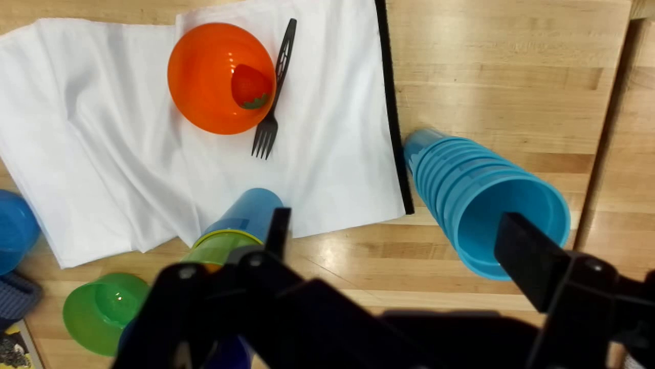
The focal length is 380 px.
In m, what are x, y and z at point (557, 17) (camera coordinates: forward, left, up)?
(0.425, -0.259, 0.189)

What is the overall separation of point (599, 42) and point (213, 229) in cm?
47.7

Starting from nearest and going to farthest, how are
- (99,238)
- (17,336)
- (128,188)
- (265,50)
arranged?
1. (265,50)
2. (128,188)
3. (99,238)
4. (17,336)

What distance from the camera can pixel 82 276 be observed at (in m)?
0.544

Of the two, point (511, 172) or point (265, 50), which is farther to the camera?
point (265, 50)

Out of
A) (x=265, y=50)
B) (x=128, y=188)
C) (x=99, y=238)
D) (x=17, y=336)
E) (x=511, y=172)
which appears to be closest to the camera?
(x=511, y=172)

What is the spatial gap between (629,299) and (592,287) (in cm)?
2.0

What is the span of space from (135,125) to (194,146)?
3.00 inches

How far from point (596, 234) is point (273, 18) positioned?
0.509 meters

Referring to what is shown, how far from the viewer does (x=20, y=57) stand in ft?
1.469

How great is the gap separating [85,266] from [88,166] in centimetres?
15.3

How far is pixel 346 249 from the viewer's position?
1.721ft

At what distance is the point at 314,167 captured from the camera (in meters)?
0.481

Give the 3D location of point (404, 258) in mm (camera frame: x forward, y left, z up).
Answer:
(528, -107, -103)

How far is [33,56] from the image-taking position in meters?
0.447

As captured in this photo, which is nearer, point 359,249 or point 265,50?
point 265,50

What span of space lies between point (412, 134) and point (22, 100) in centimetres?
48.4

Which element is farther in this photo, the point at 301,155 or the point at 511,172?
the point at 301,155

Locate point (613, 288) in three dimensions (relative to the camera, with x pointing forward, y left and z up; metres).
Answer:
(0.103, -0.078, -0.028)

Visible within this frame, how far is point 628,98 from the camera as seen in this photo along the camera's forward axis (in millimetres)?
453

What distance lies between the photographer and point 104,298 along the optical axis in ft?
1.808

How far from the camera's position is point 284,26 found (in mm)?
432

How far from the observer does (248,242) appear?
1.144 ft
